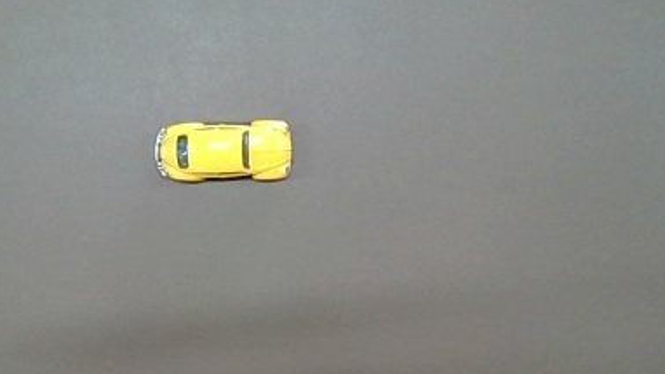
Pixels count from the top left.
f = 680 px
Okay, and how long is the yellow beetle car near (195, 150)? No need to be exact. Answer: approximately 11 centimetres
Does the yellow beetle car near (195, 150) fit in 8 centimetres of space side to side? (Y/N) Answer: Y
